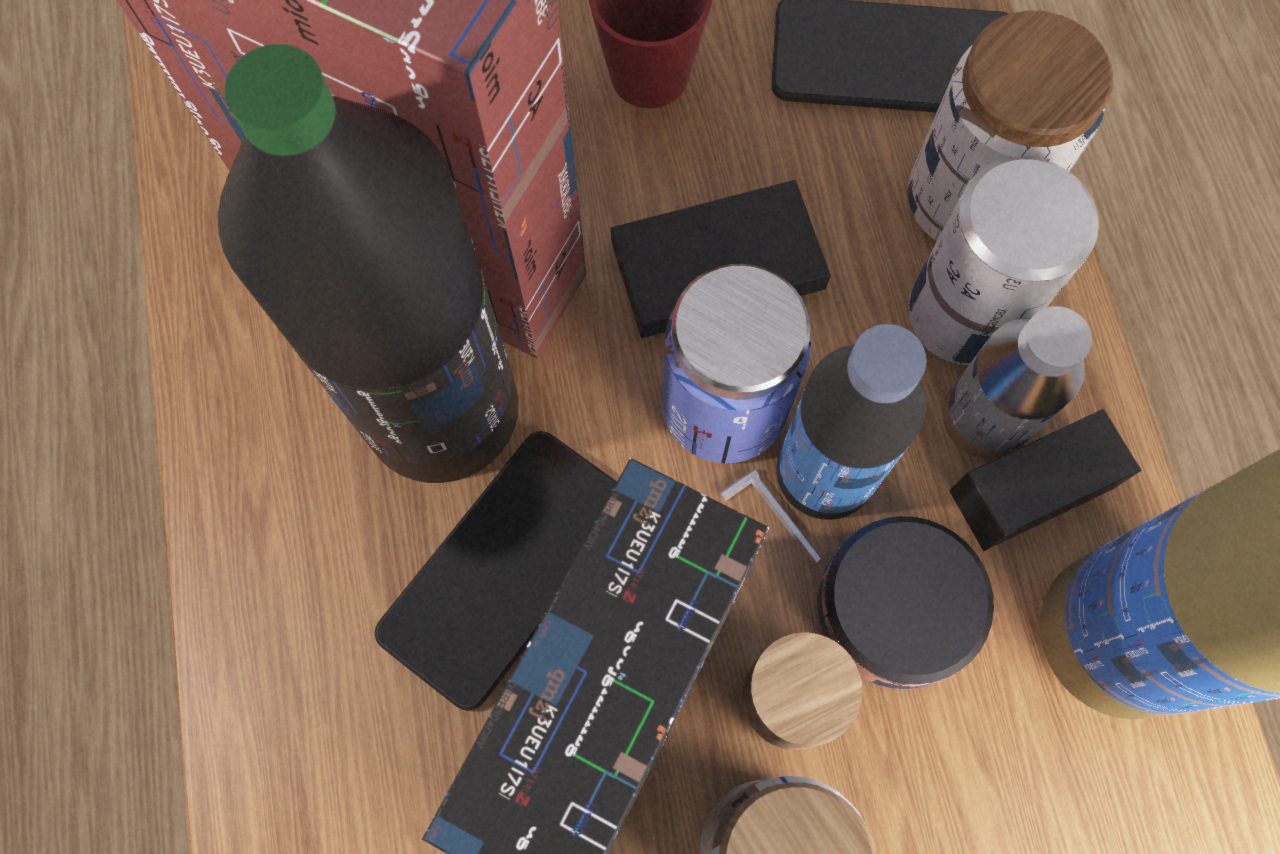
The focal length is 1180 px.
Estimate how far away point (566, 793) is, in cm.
41.4
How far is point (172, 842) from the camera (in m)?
1.48
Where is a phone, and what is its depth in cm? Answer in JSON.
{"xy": [870, 52], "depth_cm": 71.7}
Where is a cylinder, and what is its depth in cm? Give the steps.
Location: (802, 692)
Opposite edges: (760, 736), (845, 650)
Span in pixels = √((845 − 760)² + (736 − 650)²) = 121 px
Actual span ≈ 5.9 cm
Depth = focal length × actual span / span in pixels = 1180 × 5.9 / 121 = 57.5 cm
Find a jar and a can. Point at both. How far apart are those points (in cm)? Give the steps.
Jar: pixel (1011, 107), depth ≈ 56.5 cm
Can: pixel (906, 602), depth ≈ 58.9 cm
Difference across the image ≈ 24.5 cm
Depth difference = 58.9 − 56.5 = 2.4 cm
Straight-line distance = √(difference across the image² + depth difference²) = √(24.5² + 2.4²) = 24.6 cm
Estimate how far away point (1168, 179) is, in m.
1.76
